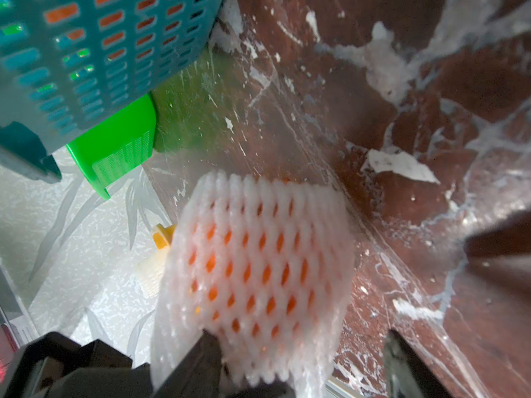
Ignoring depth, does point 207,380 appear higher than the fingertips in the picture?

No

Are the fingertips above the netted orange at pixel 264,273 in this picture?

No

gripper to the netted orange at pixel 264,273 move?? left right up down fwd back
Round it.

Left 0.01 m; up 0.02 m; forward 0.01 m

